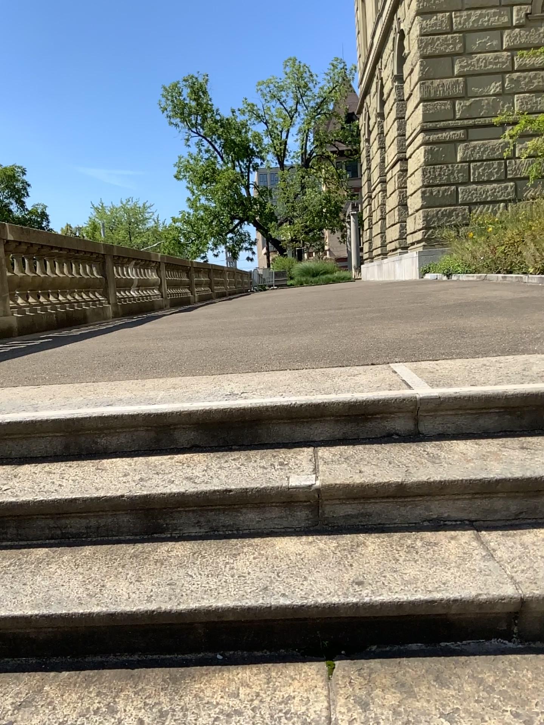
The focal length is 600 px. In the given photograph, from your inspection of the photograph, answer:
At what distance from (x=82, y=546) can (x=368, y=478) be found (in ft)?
2.58

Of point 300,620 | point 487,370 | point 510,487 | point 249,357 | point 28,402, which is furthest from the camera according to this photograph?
point 249,357

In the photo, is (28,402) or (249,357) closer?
(28,402)

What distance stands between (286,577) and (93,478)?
644mm

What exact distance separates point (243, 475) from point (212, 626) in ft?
1.34

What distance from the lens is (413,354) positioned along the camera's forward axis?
2.51m

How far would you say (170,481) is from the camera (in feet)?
5.43

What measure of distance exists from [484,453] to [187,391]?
0.96 metres

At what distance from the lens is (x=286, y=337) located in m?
3.20

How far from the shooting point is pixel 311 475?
1.62m

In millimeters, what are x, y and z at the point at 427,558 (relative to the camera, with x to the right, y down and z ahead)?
(370, 480, 1423)

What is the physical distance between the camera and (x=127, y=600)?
1.33 metres

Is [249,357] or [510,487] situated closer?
[510,487]

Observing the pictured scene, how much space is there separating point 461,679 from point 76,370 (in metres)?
2.05

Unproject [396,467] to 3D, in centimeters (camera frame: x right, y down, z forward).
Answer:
(34, 31, 164)

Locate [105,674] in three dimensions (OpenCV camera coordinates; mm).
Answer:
(-370, 712, 1344)

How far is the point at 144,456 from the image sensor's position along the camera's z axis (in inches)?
72.5

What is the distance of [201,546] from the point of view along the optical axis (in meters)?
1.55

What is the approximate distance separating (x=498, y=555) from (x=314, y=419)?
0.67 metres

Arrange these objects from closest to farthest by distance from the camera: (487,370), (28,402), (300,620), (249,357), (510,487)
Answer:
1. (300,620)
2. (510,487)
3. (28,402)
4. (487,370)
5. (249,357)

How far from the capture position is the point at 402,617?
1.29m

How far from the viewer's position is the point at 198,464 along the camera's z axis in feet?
5.67
